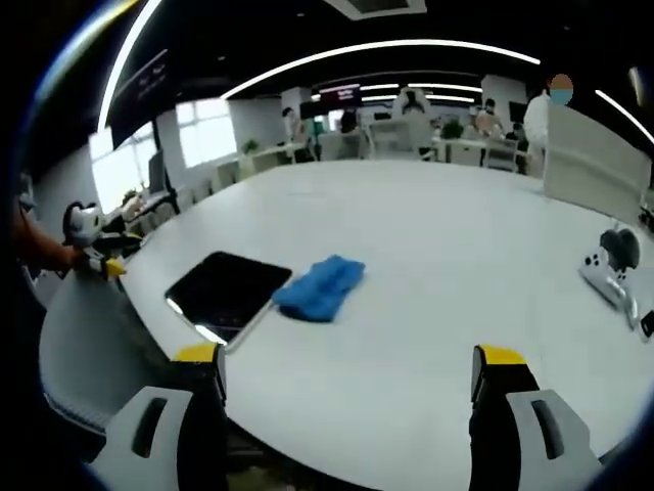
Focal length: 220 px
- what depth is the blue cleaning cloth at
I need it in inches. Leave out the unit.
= 9.6
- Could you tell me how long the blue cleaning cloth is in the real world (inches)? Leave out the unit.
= 4.7
